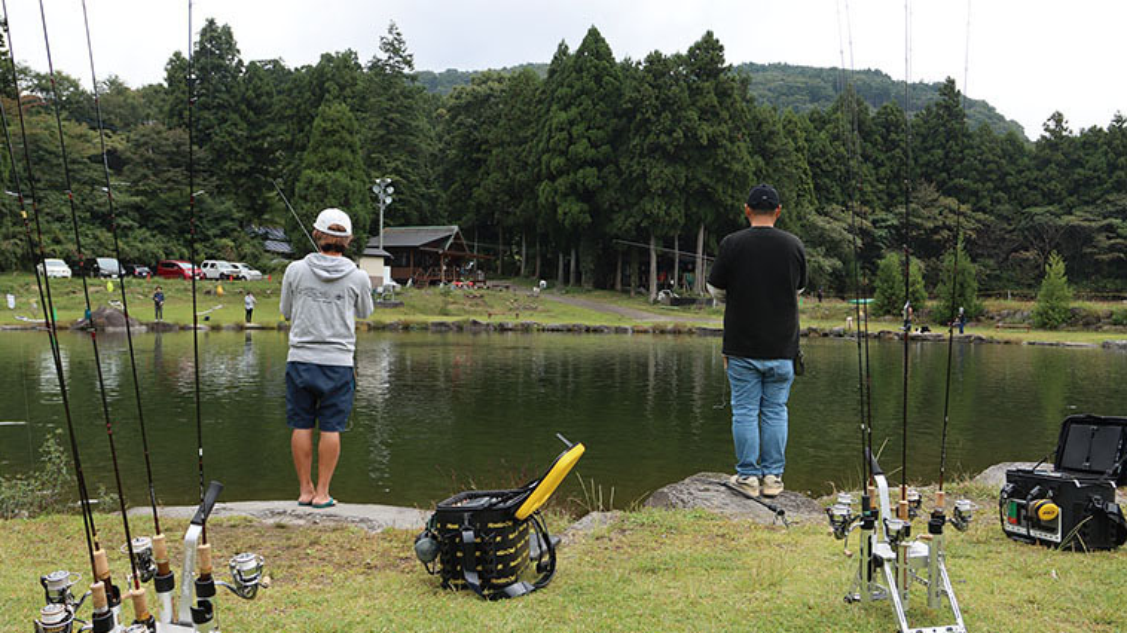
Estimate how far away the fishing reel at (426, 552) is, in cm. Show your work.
Edge pixels: (430, 530), (424, 569)
Actual size ≈ 17.6 cm
Size in the image = √((430 − 424)² + (569 − 530)²) = 39 px
Focal length ≈ 740 px
Depth = focal length × actual size / size in the image = 740 × 17.6 / 39 = 333.9 cm
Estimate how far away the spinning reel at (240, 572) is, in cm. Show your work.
Edge pixels: (227, 562), (269, 584)
Actual size ≈ 15.3 cm
Size in the image = √((269 − 227)² + (584 − 562)²) = 47 px
Depth = focal length × actual size / size in the image = 740 × 15.3 / 47 = 240.9 cm
